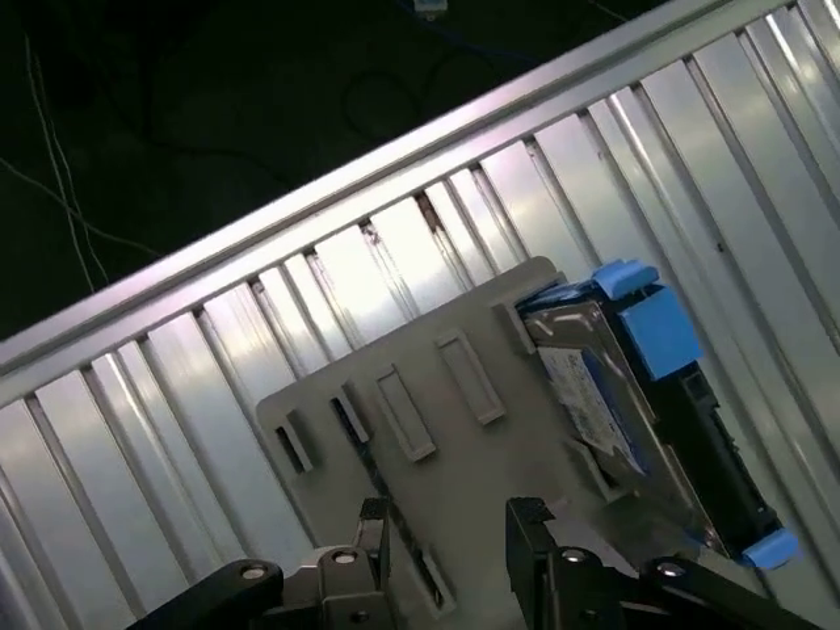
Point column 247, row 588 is 23 centimetres above the table.
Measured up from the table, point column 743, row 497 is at 15 centimetres.
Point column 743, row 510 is 15 centimetres above the table.
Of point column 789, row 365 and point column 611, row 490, point column 611, row 490 is higher.
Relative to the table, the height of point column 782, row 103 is 0 centimetres.
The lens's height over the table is 33 centimetres.
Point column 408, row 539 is 2 centimetres above the table.
